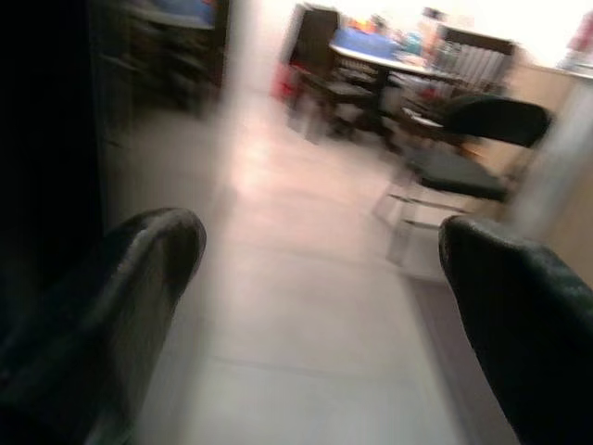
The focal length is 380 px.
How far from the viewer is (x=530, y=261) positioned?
0.227 ft

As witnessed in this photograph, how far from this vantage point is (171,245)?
3.25 inches

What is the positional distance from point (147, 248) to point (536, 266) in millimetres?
71

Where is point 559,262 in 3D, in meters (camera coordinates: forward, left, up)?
(0.069, -0.048, -0.008)

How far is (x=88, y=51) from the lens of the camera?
0.181 metres

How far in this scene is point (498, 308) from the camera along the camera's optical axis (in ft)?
0.248

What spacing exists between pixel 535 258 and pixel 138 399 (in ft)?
0.258

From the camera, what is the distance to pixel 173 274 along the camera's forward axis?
8.5 cm

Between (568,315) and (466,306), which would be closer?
(568,315)

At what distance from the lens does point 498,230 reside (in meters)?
0.083

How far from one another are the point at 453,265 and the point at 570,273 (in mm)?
29

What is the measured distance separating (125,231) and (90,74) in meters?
0.149

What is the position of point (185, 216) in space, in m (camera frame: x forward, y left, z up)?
(0.094, 0.028, 0.000)

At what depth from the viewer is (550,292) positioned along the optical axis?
6.4 cm

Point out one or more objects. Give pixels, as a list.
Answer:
- table (389, 60)

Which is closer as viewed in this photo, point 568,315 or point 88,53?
point 568,315

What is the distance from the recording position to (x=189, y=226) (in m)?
0.096
